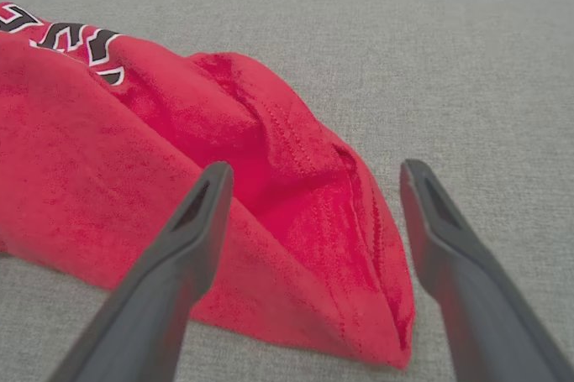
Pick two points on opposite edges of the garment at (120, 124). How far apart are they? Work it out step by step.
Physical span ~ 11.0 cm
Edge pixels: (73, 275), (147, 40)
Apparent span = sqrt((147 - 73)**2 + (275 - 40)**2) = 246 px
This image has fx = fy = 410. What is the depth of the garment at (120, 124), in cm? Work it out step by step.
Depth = focal length * physical span / apparent span = 410 * 11.0 / 246 = 18.3 cm
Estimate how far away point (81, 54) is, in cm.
20.5
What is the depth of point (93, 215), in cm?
16.0
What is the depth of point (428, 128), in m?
0.204
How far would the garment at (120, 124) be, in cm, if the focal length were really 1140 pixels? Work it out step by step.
Depth = focal length * physical span / apparent span = 1140 * 11.0 / 246 = 51.0 cm
